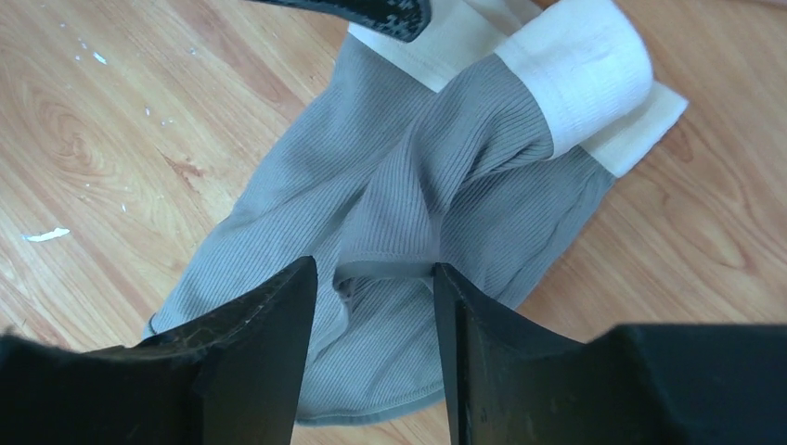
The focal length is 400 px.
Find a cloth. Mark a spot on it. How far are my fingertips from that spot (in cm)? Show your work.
Where the fingertips would meet: at (373, 268), depth ≈ 14.9 cm
Cloth: at (427, 169), depth ≈ 14.2 cm
Ahead = object depth - fingertip depth = 14.2 - 14.9 = -0.7 cm
Right of the fingertips ≈ 1.9 cm
Down from the fingertips ≈ -3.6 cm
Straight-line distance = sqrt(ahead^2 + right^2 + down^2) = sqrt((-0.7)^2 + 1.9^2 + (-3.6)^2) = 4.1 cm
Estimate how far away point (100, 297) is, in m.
0.227
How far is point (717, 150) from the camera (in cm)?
16.6
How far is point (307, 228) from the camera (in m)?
0.166
